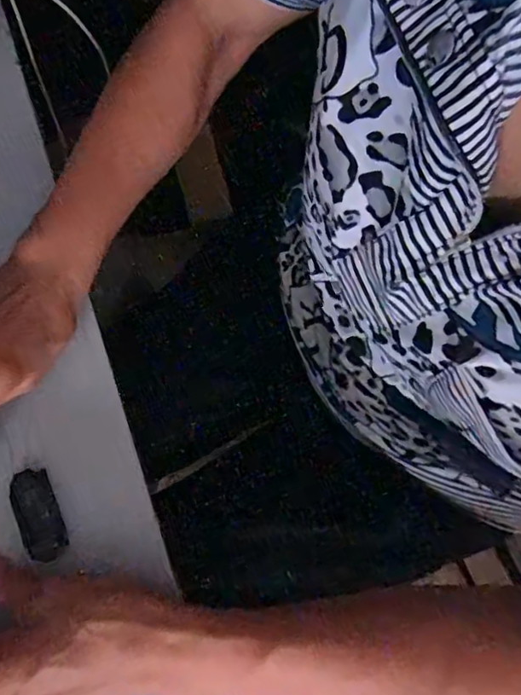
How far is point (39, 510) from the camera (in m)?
0.317
